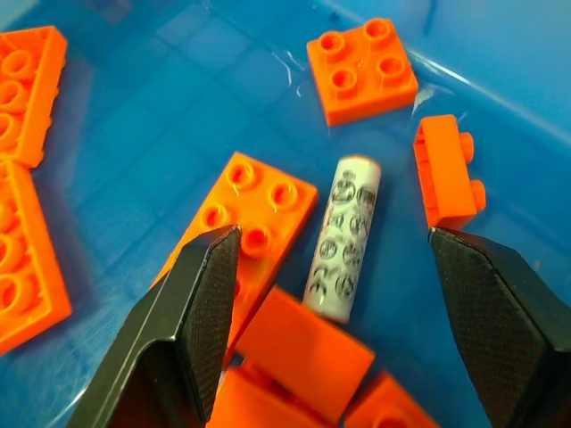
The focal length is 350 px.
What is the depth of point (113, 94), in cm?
14.7
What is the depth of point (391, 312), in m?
0.10
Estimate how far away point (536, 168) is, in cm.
10.8
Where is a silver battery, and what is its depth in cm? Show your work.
Position in the image: (344, 238)
Opposite edges: (324, 316), (362, 157)
Apparent size = √((362 − 324)² + (316 − 157)²) = 163 px
Real size ≈ 4.8 cm
Depth = focal length × real size ÷ apparent size = 350 × 4.8 ÷ 163 = 10.3 cm
